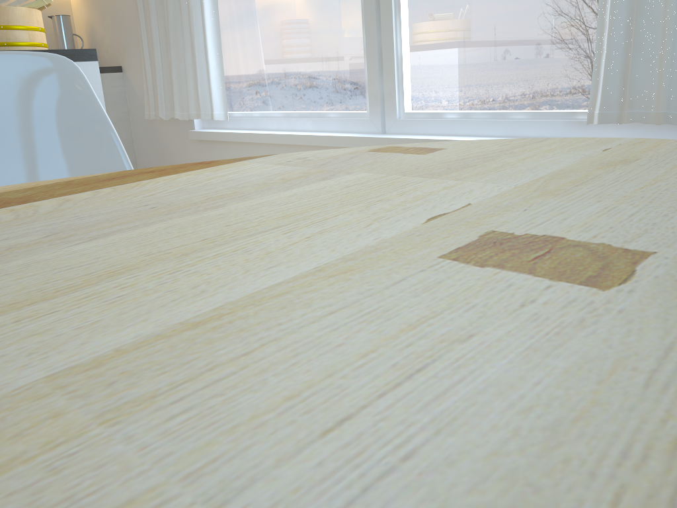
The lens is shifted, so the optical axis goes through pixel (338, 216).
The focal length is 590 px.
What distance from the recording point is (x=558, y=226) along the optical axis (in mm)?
359

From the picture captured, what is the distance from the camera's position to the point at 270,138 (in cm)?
293

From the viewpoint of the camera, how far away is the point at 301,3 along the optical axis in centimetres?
278

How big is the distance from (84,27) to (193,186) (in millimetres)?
4059

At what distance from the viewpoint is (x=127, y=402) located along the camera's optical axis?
19cm

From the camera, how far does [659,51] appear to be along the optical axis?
1633 mm

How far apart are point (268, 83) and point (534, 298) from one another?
294 centimetres

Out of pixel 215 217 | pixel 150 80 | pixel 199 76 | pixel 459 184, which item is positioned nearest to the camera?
pixel 215 217

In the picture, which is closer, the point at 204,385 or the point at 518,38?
the point at 204,385

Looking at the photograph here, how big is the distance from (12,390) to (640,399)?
21 centimetres

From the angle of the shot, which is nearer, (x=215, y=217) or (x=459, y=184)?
(x=215, y=217)

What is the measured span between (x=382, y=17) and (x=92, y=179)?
2000 mm

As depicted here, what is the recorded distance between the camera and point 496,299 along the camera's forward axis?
0.84 feet

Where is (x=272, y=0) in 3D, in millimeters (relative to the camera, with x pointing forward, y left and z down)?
(2905, 330, -1075)

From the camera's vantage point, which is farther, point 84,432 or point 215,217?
point 215,217

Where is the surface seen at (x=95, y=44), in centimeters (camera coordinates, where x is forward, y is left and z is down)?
(402, 167, -119)

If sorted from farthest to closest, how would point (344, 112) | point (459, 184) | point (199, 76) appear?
point (199, 76), point (344, 112), point (459, 184)

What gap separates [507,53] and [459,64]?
8.0 inches

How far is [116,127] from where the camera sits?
387cm

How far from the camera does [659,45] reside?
1631 mm

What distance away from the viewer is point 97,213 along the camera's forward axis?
49 centimetres

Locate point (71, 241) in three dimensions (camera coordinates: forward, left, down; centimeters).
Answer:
(40, 18, 2)

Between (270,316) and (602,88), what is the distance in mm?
1768
